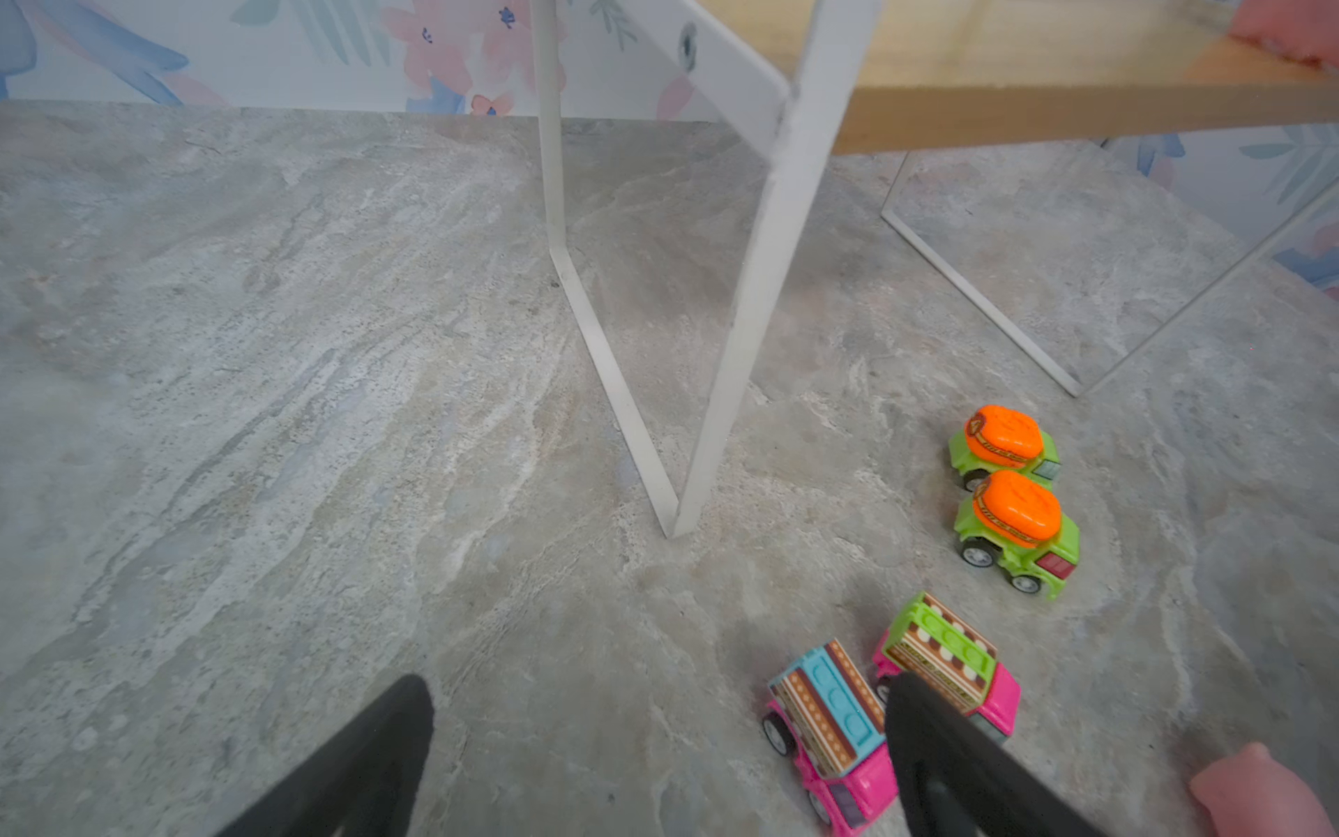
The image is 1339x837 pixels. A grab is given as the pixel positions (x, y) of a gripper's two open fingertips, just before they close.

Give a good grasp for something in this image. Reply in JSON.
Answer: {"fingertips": [[914, 502], [1096, 591]]}

